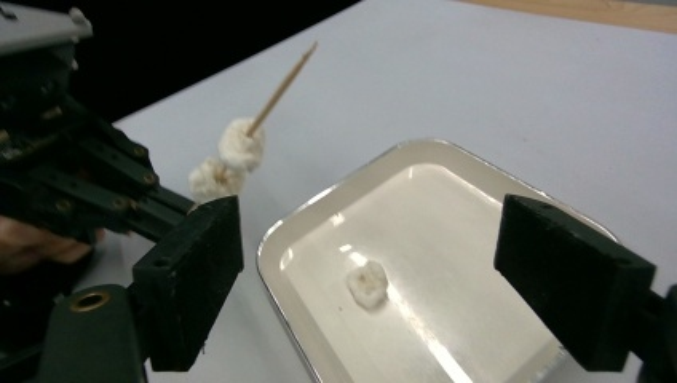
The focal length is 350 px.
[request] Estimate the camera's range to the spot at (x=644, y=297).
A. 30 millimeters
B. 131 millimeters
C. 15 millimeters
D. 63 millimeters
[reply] D. 63 millimeters
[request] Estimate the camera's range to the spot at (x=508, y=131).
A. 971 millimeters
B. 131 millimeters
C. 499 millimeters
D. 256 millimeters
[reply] D. 256 millimeters
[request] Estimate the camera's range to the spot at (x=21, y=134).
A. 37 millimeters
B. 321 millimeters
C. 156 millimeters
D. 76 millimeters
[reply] C. 156 millimeters
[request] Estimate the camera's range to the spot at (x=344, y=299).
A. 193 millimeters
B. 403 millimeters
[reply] A. 193 millimeters
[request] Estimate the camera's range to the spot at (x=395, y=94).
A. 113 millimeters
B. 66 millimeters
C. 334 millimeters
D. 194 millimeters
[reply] C. 334 millimeters
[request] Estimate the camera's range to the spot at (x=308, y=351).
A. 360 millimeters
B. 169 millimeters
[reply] B. 169 millimeters
